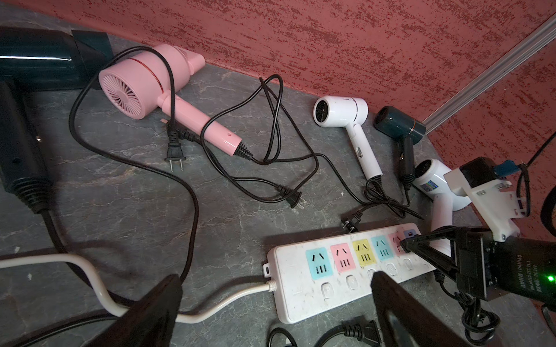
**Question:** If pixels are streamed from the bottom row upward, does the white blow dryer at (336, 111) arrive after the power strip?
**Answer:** Yes.

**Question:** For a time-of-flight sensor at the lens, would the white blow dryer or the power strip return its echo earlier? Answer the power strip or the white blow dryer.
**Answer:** The power strip.

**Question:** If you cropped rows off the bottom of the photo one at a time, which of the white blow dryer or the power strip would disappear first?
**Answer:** The power strip.

